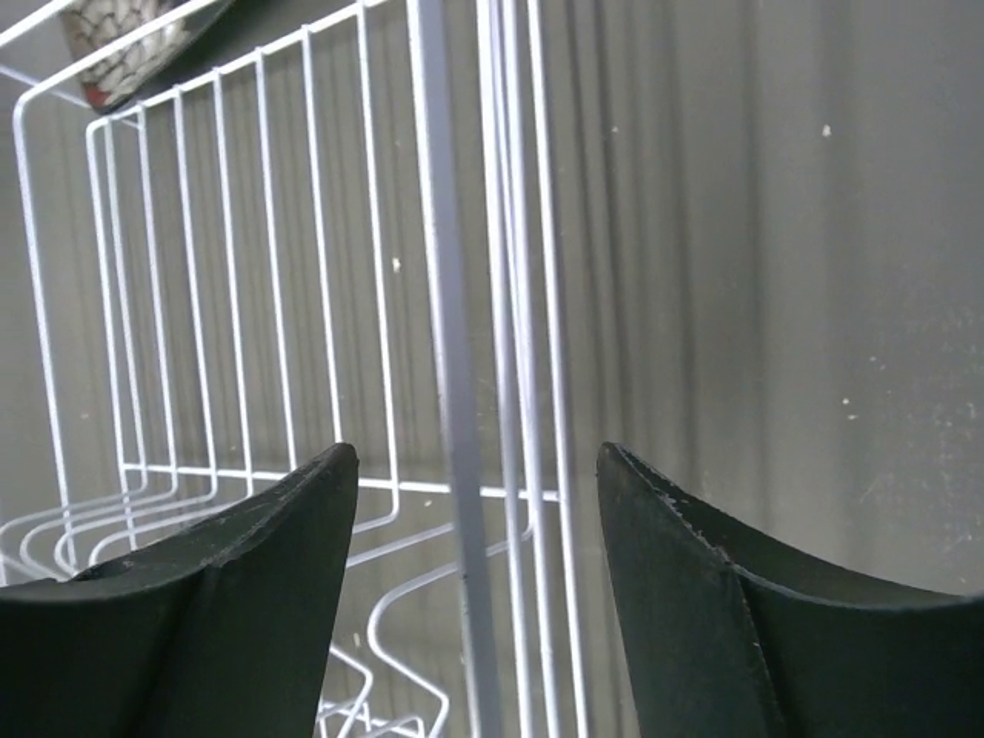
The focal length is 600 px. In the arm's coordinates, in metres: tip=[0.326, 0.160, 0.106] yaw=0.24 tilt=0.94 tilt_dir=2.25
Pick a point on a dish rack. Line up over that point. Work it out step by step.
Dish rack: at (265, 280)
Spot straight below the gripper: (597, 418)
Offset right in the image ≈ -0.174 m
Offset up in the image ≈ 0.058 m
Image right, in the arm's axes = (cos(yaw), sin(yaw)) = (cos(0.24), sin(0.24)) = (0.971, 0.238)
Image up, in the arm's axes = (-sin(yaw), cos(yaw)) = (-0.238, 0.971)
Move = offset right × image right + offset up × image up = -0.174 × (0.971, 0.238) + 0.058 × (-0.238, 0.971) = (-0.183, 0.015) m
Target = tip + move = (0.326, 0.160) + (-0.183, 0.015) = (0.143, 0.175) m
Length of the move = √((-0.183)² + 0.015²) = 0.184 m
Lined up before moving (within 0.02 m)? 0.184 ≥ 0.02, so no
